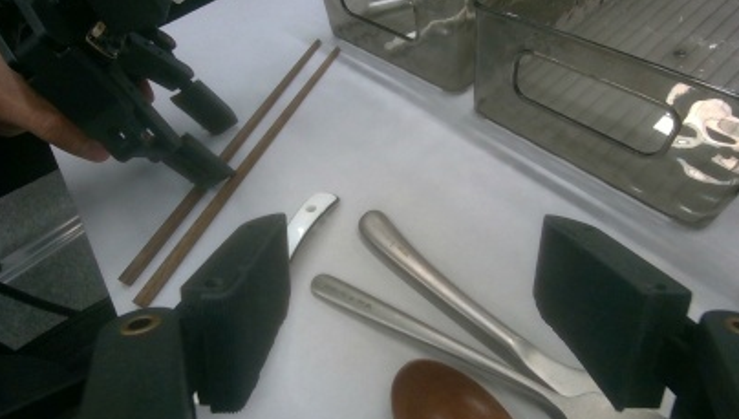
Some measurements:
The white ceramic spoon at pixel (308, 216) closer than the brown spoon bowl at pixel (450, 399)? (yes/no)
No.

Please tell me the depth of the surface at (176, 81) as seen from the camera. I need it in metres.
0.267 metres.

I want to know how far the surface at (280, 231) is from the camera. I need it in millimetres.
90 millimetres.

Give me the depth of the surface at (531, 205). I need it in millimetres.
222 millimetres.

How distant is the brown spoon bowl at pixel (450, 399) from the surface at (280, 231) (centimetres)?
10.7 centimetres.

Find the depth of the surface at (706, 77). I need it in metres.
0.253 metres.

